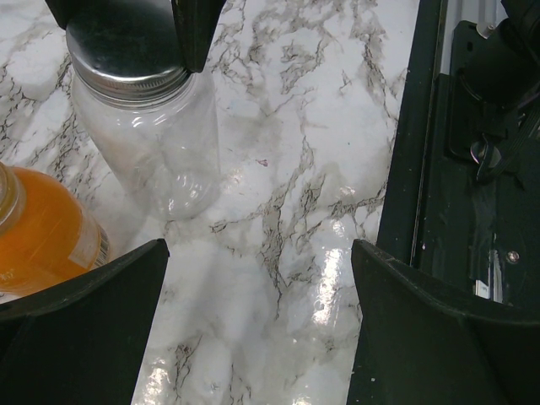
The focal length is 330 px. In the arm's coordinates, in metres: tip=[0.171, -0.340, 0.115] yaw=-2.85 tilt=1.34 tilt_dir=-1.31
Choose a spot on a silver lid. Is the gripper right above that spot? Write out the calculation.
Silver lid: at (122, 42)
Spot straight below the gripper: (248, 293)
Offset right in the image ≈ -0.060 m
Offset up in the image ≈ 0.073 m
Image right, in the arm's axes = (cos(yaw), sin(yaw)) = (cos(-2.85), sin(-2.85)) = (-0.958, -0.287)
Image up, in the arm's axes = (-sin(yaw), cos(yaw)) = (0.287, -0.958)
Move = offset right * image right + offset up * image up = -0.060 * (-0.958, -0.287) + 0.073 * (0.287, -0.958) = (0.078, -0.053) m
Target = tip + move = (0.171, -0.340) + (0.078, -0.053) = (0.249, -0.393) m
Length of the move = sqrt(0.078^2 + (-0.053)^2) = 0.094 m
Lined up (within 0.02 m)? 0.094 >= 0.02, so no
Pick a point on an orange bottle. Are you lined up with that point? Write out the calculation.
Orange bottle: at (53, 242)
Spot straight below the gripper: (248, 293)
Offset right in the image ≈ -0.101 m
Offset up in the image ≈ 0.007 m
Image right, in the arm's axes = (cos(yaw), sin(yaw)) = (cos(-2.85), sin(-2.85)) = (-0.958, -0.287)
Image up, in the arm's axes = (-sin(yaw), cos(yaw)) = (0.287, -0.958)
Move = offset right * image right + offset up * image up = -0.101 * (-0.958, -0.287) + 0.007 * (0.287, -0.958) = (0.099, 0.022) m
Target = tip + move = (0.171, -0.340) + (0.099, 0.022) = (0.270, -0.318) m
Length of the move = sqrt(0.099^2 + 0.022^2) = 0.101 m
Lined up (within 0.02 m)? 0.101 >= 0.02, so no
